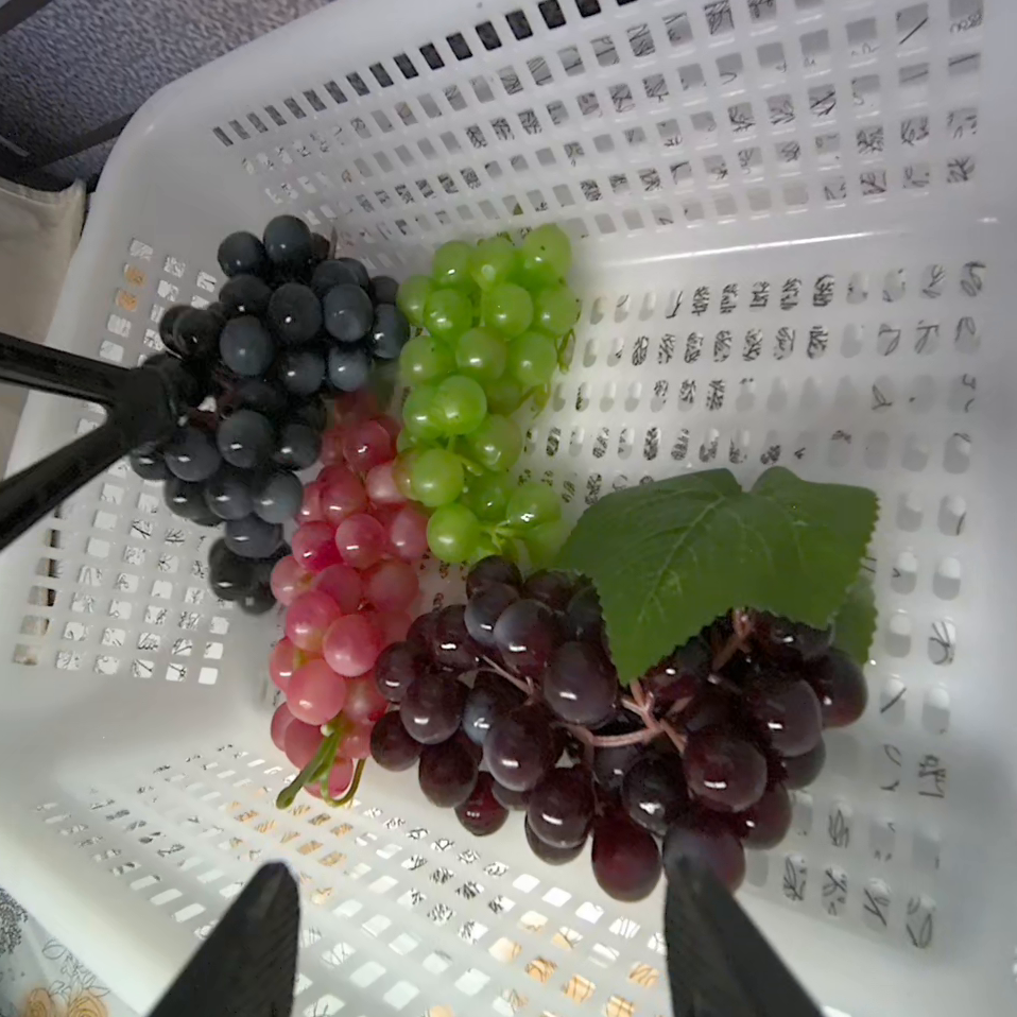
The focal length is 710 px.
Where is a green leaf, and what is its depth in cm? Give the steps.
Location: (685, 548)
Edge pixels: (598, 593), (875, 512)
Apparent size = sqrt((875 - 598)^2 + (593 - 512)^2) = 289 px
Actual size: about 6.4 cm
Depth = focal length * actual size / apparent size = 710 * 6.4 / 289 = 15.7 cm
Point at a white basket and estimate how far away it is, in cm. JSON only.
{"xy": [932, 162], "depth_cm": 20.2}
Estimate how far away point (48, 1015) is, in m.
0.36
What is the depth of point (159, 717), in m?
0.29
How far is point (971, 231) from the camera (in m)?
0.20
